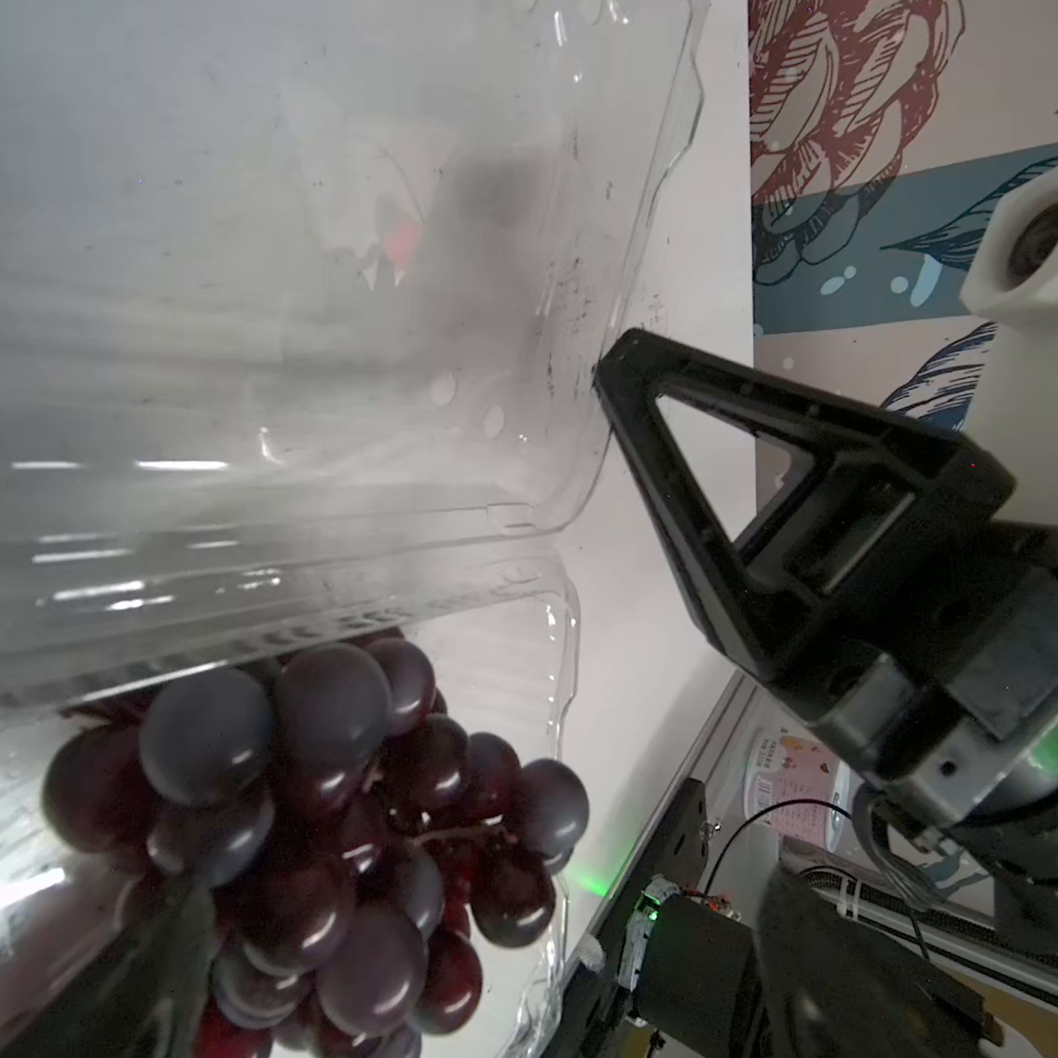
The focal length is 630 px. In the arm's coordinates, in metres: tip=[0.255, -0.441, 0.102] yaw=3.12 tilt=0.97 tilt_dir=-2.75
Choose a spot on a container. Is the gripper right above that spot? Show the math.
Container: pixel (106, 317)
Spot straight below the gripper: (187, 741)
Offset right in the image: about -0.012 m
Offset up in the image: about 0.088 m
Image right, in the arm's axes = (cos(yaw), sin(yaw)) = (cos(3.12), sin(3.12)) = (-1.000, 0.022)
Image up, in the arm's axes = (-sin(yaw), cos(yaw)) = (-0.022, -1.000)
Move = offset right * image right + offset up * image up = -0.012 * (-1.000, 0.022) + 0.088 * (-0.022, -1.000) = (0.010, -0.088) m
Goal = tip + move = (0.255, -0.441) + (0.010, -0.088) = (0.265, -0.529) m
Distance to move = sqrt(0.010^2 + (-0.088)^2) = 0.089 m
Lined up (within 0.02 m)? 0.089 >= 0.02, so no
